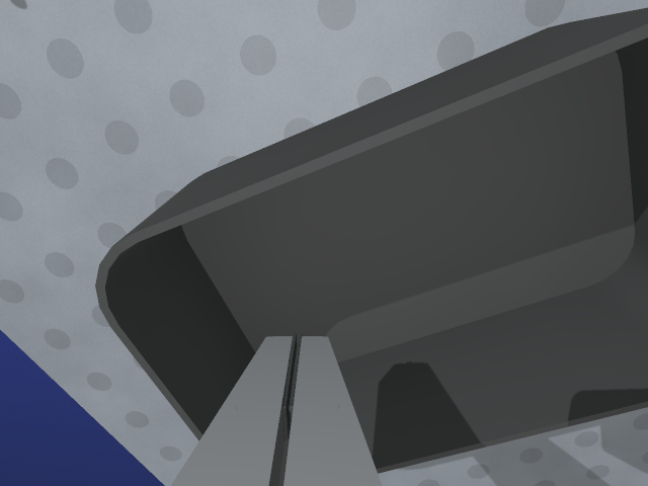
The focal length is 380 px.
Question: How far from the camera would you say the bin near x=422, y=252 is? Give it in inches.
Answer: The camera is 6.0 inches from the bin near x=422, y=252.

Question: What is the true 3D distance from the surface at x=149, y=52 to the bin near x=422, y=252? Give it in inches.
Answer: 4.8 inches or so.

Question: Which is closer to where the photo was taken from, the surface at x=458, y=291 or the surface at x=149, y=52?
Answer: The surface at x=149, y=52 is closer.

Question: What is the depth separation between the surface at x=33, y=101 and the surface at x=168, y=444, the farther of the two? Give it in inches.
Answer: It's 2.9 inches farther away.

